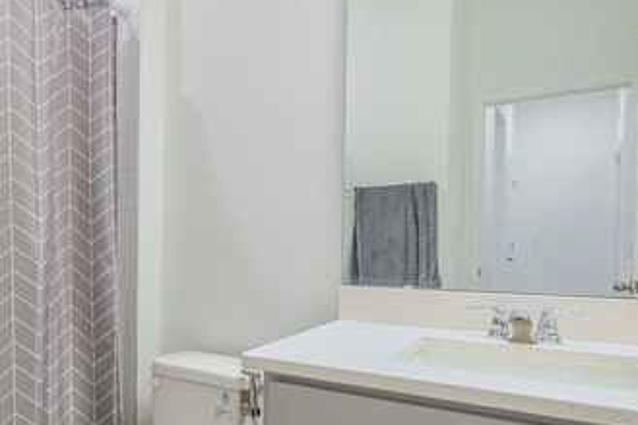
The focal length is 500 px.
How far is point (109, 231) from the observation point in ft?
5.39

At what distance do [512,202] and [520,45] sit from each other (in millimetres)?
402

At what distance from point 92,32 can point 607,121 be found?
155 cm

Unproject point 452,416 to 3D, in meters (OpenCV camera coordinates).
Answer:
(0.21, 0.34, 0.84)

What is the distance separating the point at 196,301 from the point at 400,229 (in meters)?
0.78

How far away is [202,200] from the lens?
5.85ft

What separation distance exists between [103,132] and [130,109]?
18cm

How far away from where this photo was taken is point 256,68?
172 centimetres

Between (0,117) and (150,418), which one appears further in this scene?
(150,418)

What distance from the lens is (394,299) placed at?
1.45m

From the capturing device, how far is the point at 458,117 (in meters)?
1.45

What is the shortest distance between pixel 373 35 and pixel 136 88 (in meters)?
0.85

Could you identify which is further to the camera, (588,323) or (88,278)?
(88,278)

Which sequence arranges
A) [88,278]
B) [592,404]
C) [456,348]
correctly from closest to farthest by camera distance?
[592,404], [456,348], [88,278]

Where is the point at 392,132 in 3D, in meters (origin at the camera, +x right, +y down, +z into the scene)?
(0.20, -0.23, 1.52)

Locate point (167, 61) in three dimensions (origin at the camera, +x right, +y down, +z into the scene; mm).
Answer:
(-591, -579, 1880)

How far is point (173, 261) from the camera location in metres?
1.83

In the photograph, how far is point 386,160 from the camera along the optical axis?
1521 millimetres

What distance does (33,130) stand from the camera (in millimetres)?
1405

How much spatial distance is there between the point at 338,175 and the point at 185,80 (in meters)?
0.72

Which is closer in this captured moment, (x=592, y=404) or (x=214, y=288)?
(x=592, y=404)

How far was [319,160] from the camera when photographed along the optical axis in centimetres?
161

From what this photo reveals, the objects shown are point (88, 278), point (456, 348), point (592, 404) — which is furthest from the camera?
point (88, 278)
